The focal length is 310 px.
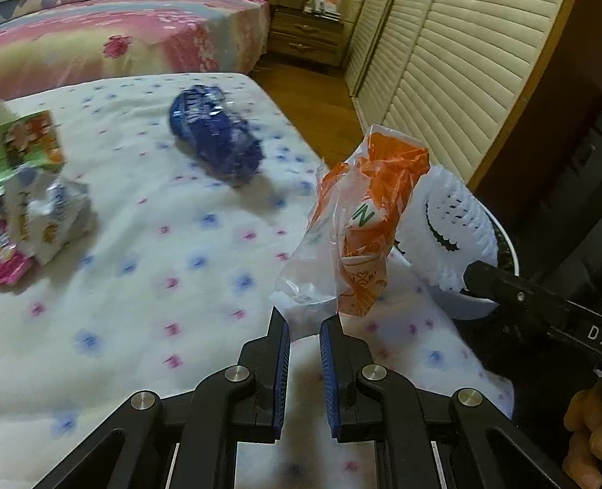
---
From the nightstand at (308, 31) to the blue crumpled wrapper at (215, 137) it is 1.849 meters.
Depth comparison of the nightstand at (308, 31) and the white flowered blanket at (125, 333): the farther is the nightstand.
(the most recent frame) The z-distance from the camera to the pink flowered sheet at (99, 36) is 0.419 meters.
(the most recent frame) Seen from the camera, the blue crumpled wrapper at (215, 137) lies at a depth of 0.202 meters.
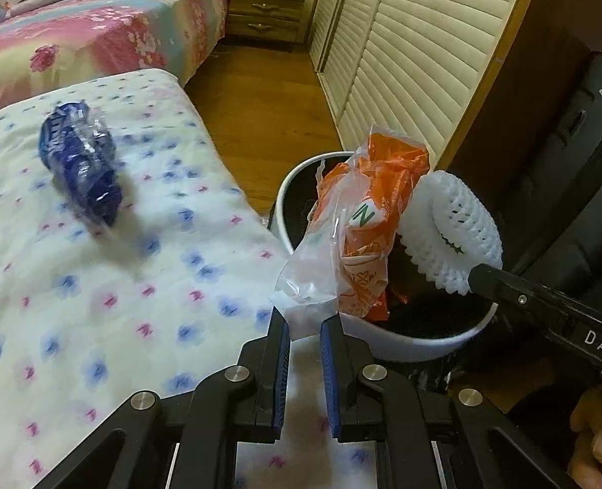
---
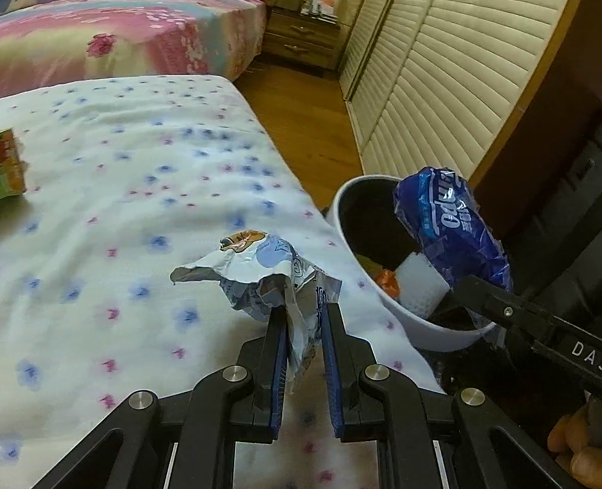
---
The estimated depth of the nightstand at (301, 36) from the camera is 1.592 meters.
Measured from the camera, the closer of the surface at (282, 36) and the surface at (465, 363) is the surface at (465, 363).
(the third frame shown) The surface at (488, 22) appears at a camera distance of 0.482 meters.
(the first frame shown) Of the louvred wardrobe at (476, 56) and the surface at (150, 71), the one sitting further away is the louvred wardrobe at (476, 56).
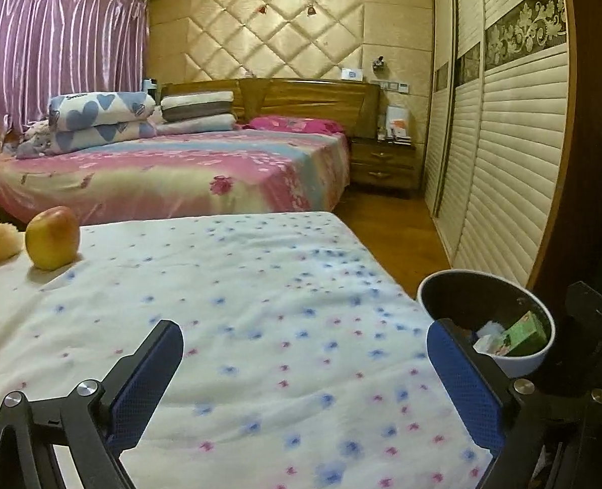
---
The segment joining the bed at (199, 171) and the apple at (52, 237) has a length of 0.507 meters.
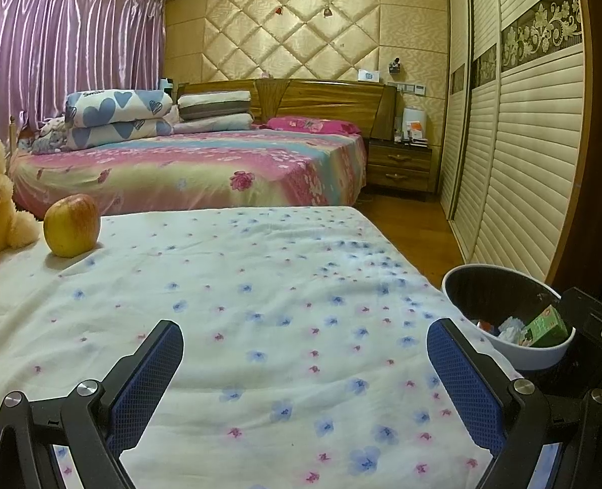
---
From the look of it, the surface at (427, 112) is 2.217 meters from the camera.
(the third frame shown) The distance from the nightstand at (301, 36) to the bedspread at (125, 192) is 1.875 meters.
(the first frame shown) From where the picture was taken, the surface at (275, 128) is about 0.287 meters away.
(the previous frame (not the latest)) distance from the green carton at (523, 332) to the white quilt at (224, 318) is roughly 0.349 meters
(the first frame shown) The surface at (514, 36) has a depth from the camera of 0.422 meters.
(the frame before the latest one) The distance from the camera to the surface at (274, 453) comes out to 0.138 meters.
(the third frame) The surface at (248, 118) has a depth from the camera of 0.283 meters.
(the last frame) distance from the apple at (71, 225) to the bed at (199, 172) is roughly 0.482 meters
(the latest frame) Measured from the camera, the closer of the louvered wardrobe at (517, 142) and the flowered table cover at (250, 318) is the flowered table cover.
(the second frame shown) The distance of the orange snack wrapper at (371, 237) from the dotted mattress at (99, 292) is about 0.136 meters.
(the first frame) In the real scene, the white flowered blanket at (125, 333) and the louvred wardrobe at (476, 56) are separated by 0.835 meters, point to point.
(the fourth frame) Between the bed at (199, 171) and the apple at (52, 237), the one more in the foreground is the apple.
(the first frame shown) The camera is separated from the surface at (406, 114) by 0.983 meters.
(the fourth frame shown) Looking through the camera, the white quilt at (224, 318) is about 0.262 meters away.
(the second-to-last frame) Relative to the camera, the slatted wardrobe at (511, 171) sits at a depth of 0.756 meters.
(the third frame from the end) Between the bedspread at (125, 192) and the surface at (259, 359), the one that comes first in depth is the surface at (259, 359).
